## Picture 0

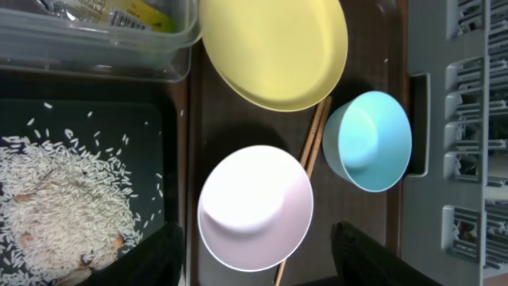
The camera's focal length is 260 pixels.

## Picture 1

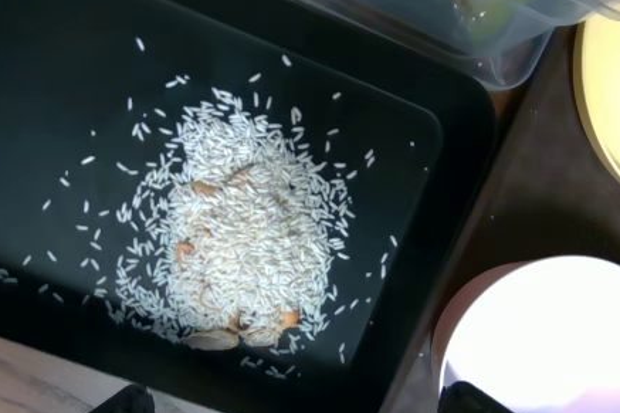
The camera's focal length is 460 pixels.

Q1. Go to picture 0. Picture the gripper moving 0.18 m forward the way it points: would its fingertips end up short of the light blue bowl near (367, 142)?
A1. Yes.

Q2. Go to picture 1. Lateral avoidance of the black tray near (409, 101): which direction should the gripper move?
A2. Left.

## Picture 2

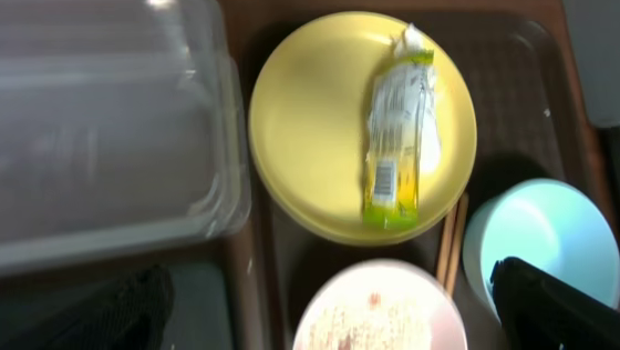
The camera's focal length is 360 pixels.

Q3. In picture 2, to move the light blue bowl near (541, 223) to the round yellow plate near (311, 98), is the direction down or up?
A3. Up.

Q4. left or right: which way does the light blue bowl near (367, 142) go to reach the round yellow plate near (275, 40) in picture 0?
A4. Left.

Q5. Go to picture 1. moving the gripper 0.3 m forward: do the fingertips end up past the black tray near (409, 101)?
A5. Yes.

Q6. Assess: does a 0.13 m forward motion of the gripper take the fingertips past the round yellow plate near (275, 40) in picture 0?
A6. No.

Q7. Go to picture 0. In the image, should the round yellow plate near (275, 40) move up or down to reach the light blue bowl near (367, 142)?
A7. Down.

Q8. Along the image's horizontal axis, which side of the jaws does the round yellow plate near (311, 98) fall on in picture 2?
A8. Left.

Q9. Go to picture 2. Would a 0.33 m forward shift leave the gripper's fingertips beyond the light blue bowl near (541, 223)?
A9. Yes.

